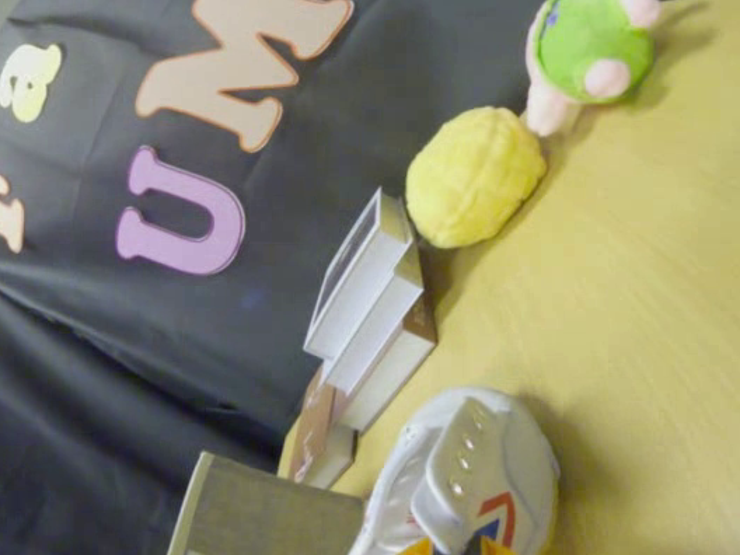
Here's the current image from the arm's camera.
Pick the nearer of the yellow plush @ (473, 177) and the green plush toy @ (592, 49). the green plush toy
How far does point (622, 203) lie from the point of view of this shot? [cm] 29.0 centimetres
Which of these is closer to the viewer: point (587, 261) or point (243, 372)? point (587, 261)
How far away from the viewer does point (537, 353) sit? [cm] 29.0 centimetres
